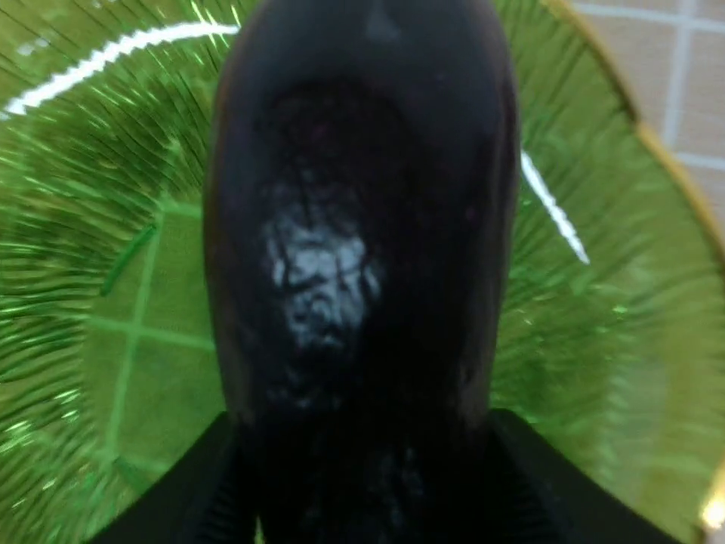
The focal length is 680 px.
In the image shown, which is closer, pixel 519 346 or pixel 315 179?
pixel 315 179

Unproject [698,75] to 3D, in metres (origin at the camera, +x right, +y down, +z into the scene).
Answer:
(0.102, -0.060, 0.215)

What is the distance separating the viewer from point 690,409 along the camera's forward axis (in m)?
0.174

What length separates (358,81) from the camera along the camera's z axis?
3.20 inches

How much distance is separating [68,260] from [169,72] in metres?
0.069

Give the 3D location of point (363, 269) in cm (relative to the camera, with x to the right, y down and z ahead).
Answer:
(0.0, 0.0, 8.0)

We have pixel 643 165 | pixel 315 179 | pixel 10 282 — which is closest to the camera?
pixel 315 179

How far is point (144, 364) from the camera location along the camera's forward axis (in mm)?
220

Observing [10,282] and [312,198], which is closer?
[312,198]

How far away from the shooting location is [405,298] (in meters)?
0.082

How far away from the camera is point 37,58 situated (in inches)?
7.94

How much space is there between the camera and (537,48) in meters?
0.183

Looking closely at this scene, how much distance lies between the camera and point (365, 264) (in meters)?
0.080

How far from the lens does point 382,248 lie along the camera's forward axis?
80 millimetres

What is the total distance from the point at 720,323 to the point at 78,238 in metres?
0.188

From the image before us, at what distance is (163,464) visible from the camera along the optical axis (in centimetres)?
21.8

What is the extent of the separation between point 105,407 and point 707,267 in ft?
0.593

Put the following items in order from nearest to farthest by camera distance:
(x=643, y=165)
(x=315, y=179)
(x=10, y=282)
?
(x=315, y=179)
(x=643, y=165)
(x=10, y=282)

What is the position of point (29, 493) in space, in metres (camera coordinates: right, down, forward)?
(-0.105, 0.070, 0.213)

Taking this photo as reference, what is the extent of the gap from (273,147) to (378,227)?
0.62 inches

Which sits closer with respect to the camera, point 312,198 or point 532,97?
point 312,198

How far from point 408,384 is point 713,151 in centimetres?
17.0

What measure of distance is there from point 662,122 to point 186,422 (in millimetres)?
176
